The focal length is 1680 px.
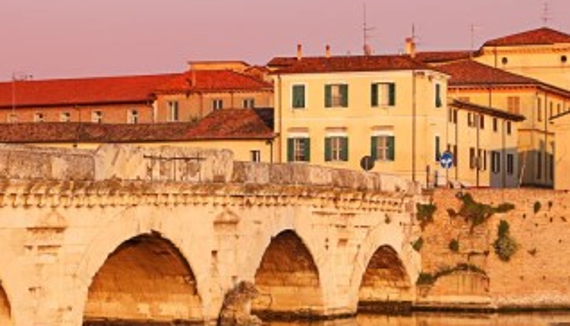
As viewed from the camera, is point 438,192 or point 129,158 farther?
point 438,192

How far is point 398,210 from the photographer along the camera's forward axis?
5422 centimetres

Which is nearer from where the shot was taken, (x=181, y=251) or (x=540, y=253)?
(x=181, y=251)

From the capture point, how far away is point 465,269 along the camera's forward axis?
55732 mm

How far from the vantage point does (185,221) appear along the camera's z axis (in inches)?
1600

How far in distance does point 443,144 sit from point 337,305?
16.8 m

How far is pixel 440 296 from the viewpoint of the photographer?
183 ft

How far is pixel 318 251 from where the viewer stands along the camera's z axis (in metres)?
47.9

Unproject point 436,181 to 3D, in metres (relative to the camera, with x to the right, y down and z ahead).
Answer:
(5.76, 0.72, 63.89)

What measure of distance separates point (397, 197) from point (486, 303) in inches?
190

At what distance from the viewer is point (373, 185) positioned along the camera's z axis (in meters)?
51.9

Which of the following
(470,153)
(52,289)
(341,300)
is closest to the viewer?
(52,289)

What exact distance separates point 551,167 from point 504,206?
23.3 metres

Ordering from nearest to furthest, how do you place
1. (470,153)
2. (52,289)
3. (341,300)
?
(52,289) < (341,300) < (470,153)

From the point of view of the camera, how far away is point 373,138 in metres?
64.3

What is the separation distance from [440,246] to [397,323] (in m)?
5.50

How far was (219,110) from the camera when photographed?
78.1 m

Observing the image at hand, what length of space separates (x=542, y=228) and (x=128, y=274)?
1799 cm

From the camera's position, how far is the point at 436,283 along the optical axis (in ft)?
183

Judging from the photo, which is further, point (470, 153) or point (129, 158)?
point (470, 153)

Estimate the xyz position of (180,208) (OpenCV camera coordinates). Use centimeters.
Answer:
(-252, 110, 4034)

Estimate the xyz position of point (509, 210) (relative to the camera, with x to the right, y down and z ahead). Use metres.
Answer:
(7.54, 1.59, 56.23)

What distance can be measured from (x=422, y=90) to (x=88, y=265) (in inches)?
1134
